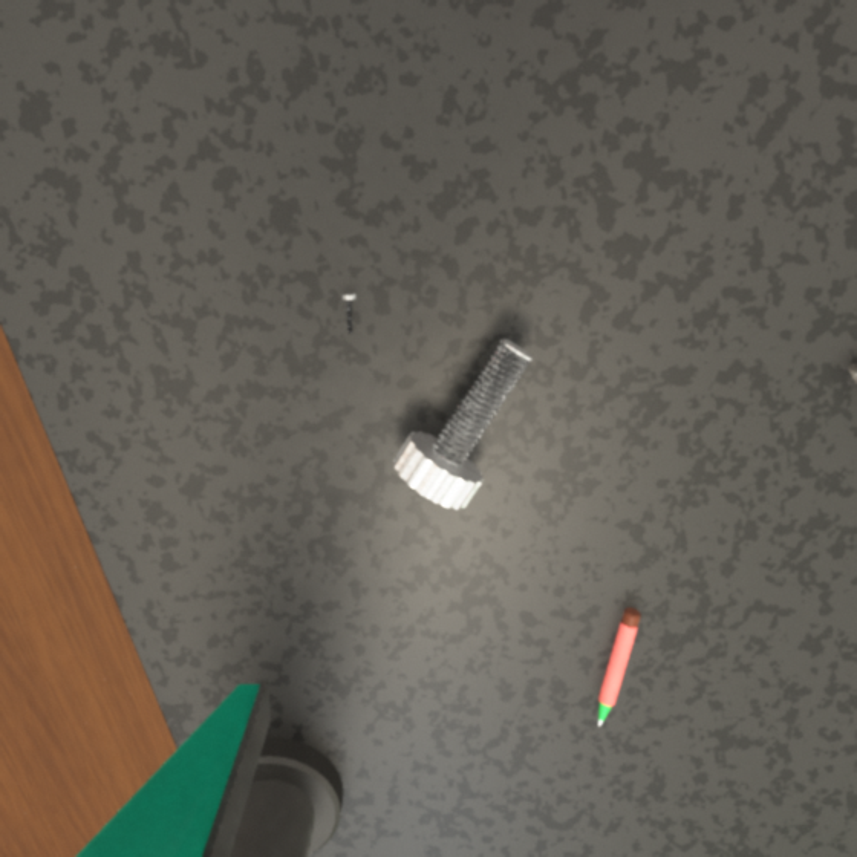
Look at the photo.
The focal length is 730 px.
[request] Pixel (178,263) is on the left or the right of the end effector?
[reply] left
[request] Left or right of the gripper: the bolt seen at (349,309)?
[reply] left
[request] What vertical jog, in the end effector's frame, puts the fingertips in line with the bolt seen at (349,309), in mm? Use signs: + is up.
[reply] 20
[request] is it lined up with the bolt seen at (446,458) within 30 millimetres or not
[reply] no
[request] Would a 600 millimetres advance of the TCP along its approach vector fall short of the bolt seen at (446,458)?
[reply] no
